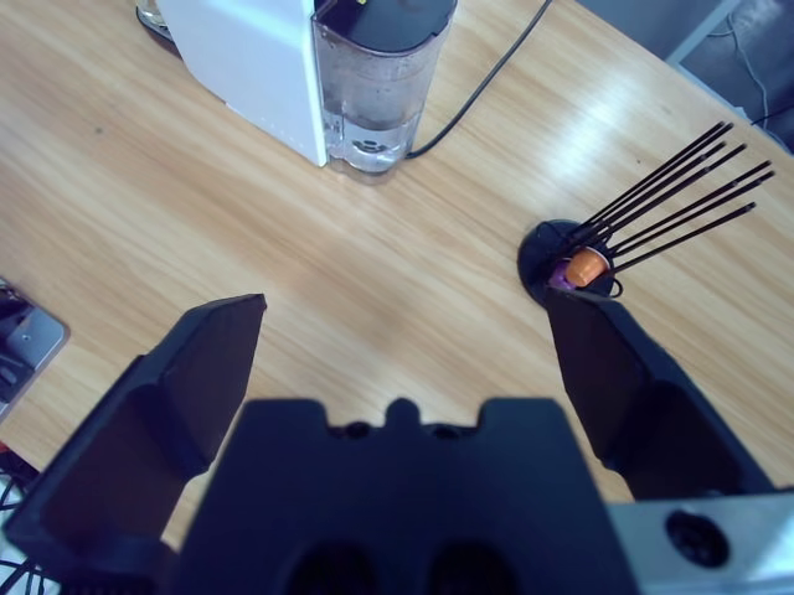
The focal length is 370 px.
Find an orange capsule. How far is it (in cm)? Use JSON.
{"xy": [588, 263], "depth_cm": 33.5}
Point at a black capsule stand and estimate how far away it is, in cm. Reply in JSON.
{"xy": [539, 251], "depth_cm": 40.6}
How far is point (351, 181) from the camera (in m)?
0.40
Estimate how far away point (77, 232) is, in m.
0.35
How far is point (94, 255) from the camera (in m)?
0.35
